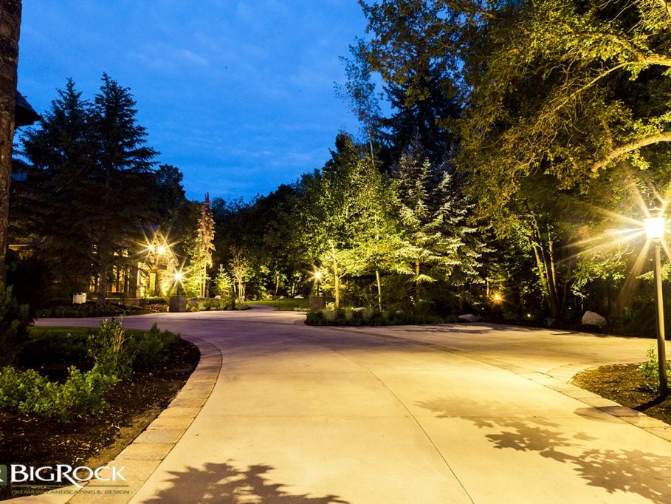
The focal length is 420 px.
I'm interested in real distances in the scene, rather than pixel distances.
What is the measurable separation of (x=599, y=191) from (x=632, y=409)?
5.47 m

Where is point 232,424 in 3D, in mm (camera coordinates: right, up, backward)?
(-1078, -1799, -4335)

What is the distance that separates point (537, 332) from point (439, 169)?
39.9 ft

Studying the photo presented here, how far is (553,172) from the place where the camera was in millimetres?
7814

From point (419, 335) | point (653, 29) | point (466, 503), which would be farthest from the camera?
point (419, 335)

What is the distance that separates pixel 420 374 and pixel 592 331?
12153 millimetres

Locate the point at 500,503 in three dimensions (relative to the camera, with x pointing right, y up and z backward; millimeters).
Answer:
(1139, -1731, -2856)

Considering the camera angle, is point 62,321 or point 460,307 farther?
point 460,307

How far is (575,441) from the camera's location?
13.3 feet

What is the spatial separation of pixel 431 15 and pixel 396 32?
703 millimetres

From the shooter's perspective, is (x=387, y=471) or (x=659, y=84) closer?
(x=387, y=471)

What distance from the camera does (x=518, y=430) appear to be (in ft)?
14.1

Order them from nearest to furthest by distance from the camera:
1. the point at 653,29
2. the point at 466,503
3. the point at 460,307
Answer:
1. the point at 466,503
2. the point at 653,29
3. the point at 460,307

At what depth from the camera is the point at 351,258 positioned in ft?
66.9

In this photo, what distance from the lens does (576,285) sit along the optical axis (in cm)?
1680

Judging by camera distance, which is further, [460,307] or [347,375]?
[460,307]

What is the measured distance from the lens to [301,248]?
77.7 feet

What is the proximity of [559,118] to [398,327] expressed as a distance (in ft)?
32.3

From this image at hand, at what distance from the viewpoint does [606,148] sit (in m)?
6.89

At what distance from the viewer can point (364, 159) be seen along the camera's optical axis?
21606mm

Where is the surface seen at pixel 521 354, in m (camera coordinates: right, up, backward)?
(4.21, -2.32, -9.39)

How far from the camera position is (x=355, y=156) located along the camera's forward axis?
22217 mm

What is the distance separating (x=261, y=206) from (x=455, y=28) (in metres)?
41.4
